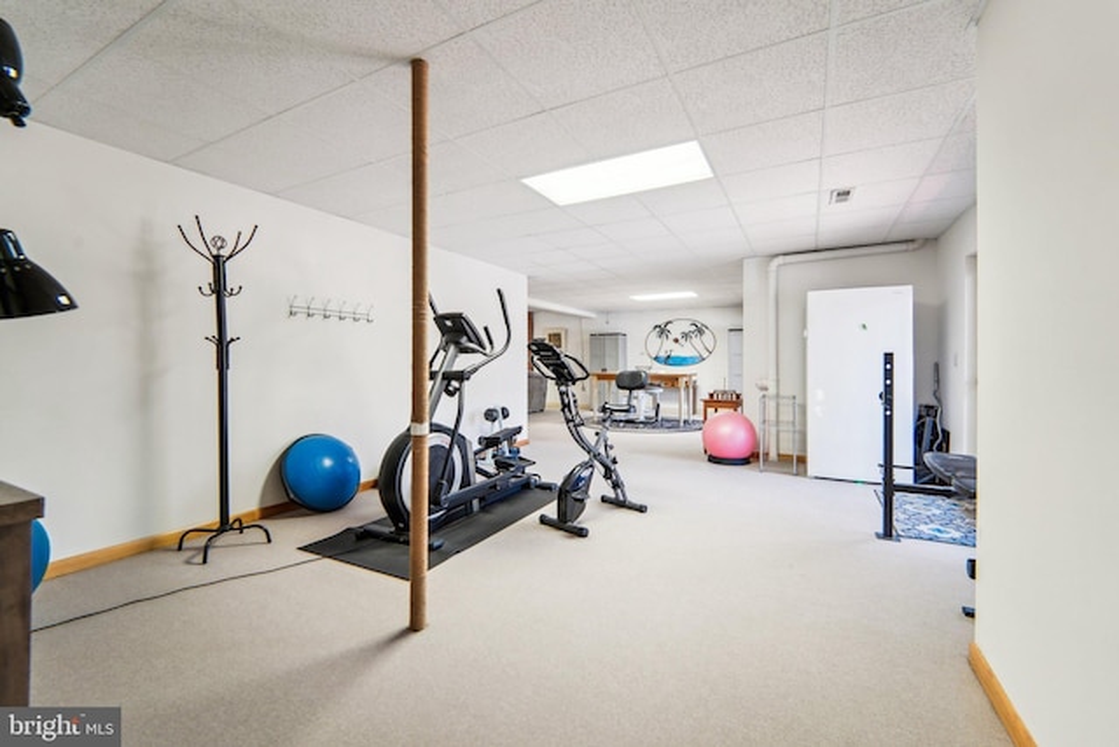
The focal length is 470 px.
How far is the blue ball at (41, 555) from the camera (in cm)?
217.7
